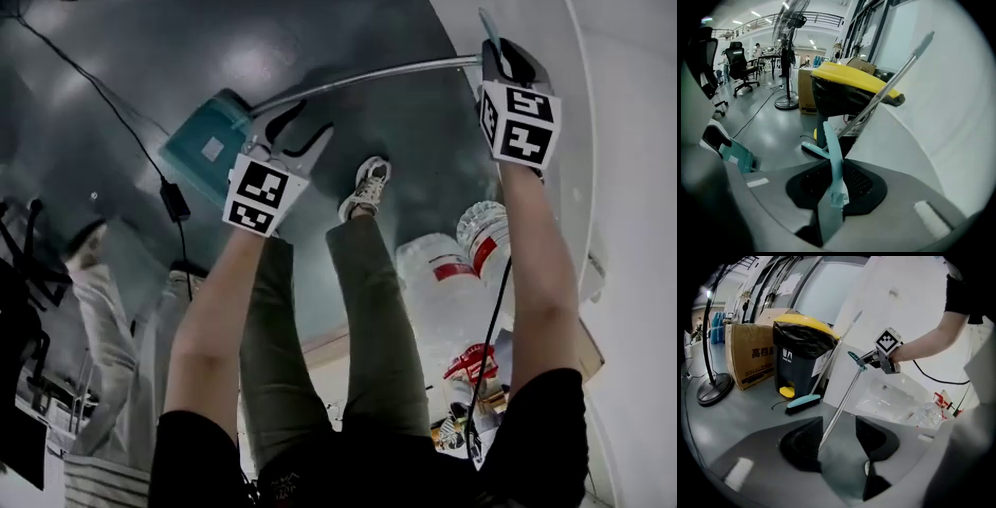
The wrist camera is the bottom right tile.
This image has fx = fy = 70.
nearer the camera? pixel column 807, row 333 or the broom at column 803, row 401 pixel column 807, row 333
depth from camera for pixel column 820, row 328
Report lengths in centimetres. 27.9 centimeters
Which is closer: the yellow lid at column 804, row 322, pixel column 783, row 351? the yellow lid at column 804, row 322
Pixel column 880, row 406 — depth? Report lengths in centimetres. 57.2 centimeters
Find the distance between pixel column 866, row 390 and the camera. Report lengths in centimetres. 52.7 centimeters
